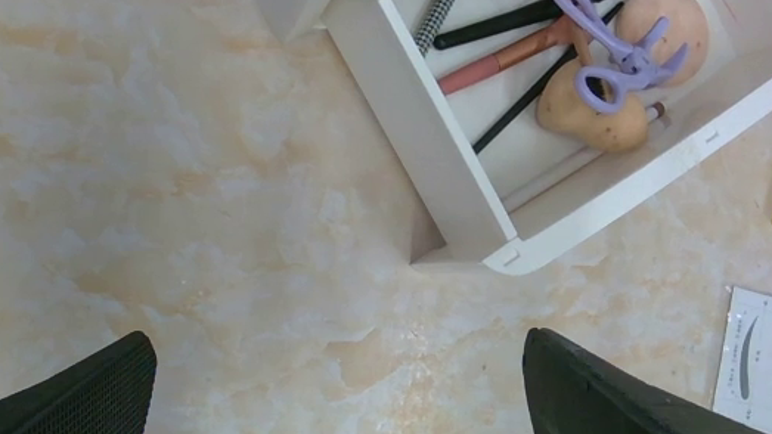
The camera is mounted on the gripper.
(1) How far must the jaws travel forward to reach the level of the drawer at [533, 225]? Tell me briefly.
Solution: 0.117 m along the approach axis.
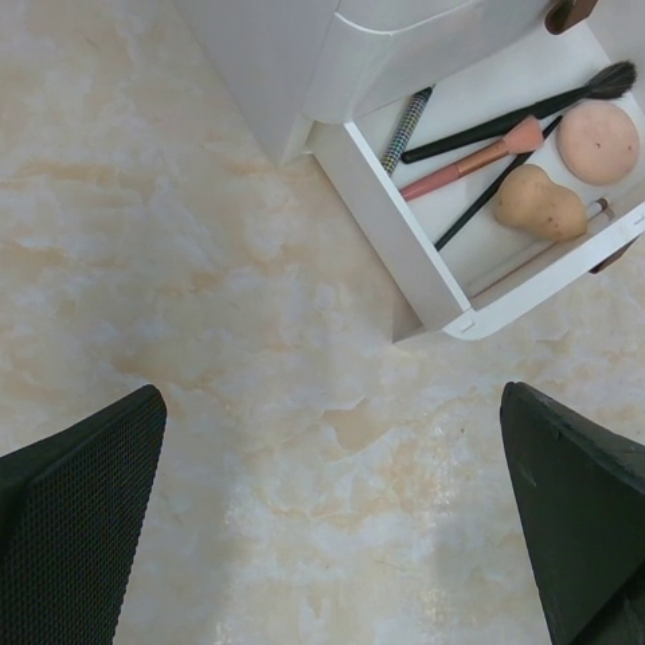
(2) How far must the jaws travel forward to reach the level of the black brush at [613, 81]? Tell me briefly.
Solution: 0.291 m along the approach axis.
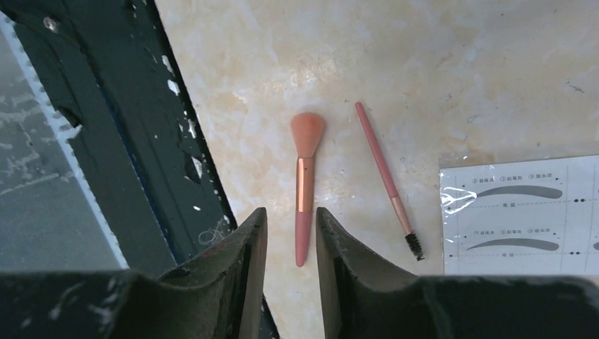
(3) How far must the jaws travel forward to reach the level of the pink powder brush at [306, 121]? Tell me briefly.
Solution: 0.077 m along the approach axis.
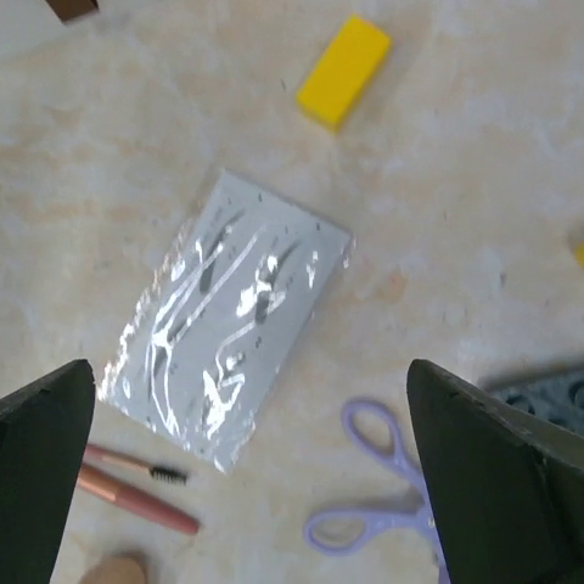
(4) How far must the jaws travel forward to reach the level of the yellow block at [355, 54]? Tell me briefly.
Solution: 0.177 m along the approach axis.
